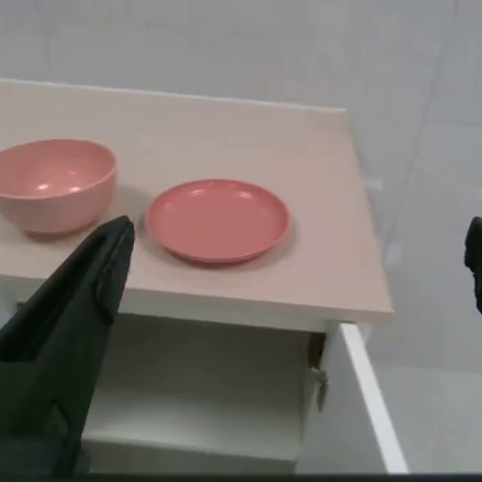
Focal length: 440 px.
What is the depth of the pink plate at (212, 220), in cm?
51.4
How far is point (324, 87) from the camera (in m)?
0.897
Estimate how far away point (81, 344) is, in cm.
8.9
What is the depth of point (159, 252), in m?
0.483
